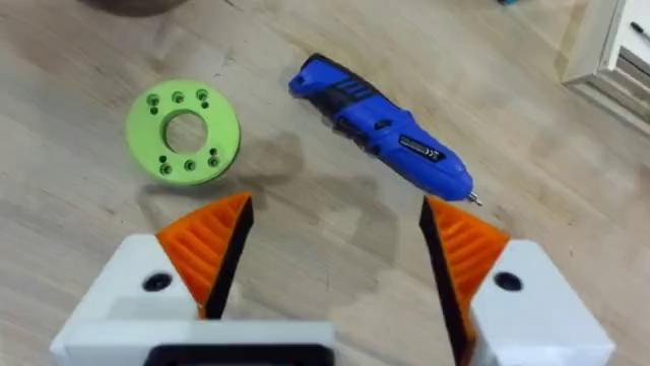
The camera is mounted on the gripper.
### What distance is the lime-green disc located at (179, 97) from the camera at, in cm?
~31 centimeters.

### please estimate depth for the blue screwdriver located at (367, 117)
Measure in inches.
~13 inches.

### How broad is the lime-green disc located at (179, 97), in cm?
~9 centimeters.

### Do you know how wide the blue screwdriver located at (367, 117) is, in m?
~0.05 meters.

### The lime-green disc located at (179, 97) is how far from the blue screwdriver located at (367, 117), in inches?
~6 inches.

